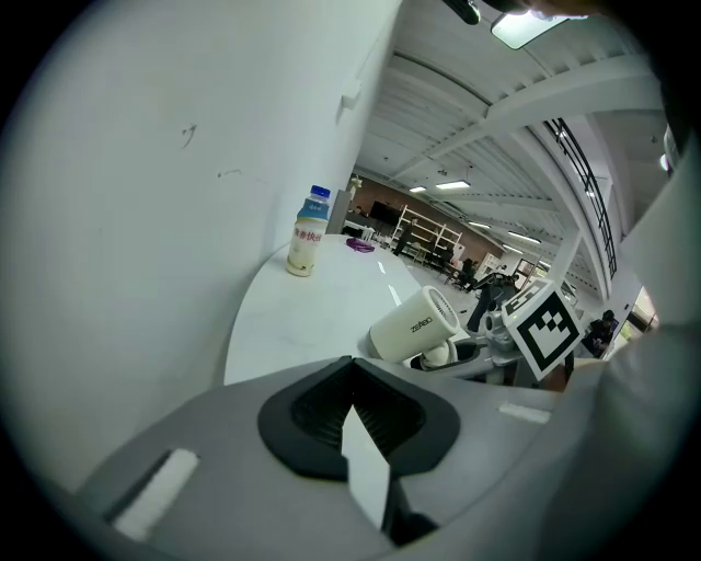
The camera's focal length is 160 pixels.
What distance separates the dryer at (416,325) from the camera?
I'd estimate 7.5 inches.

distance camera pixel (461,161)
Roughly 96.3 inches.

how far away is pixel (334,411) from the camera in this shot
It's 3.0 inches away.

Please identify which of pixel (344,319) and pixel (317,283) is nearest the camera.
Closer: pixel (344,319)

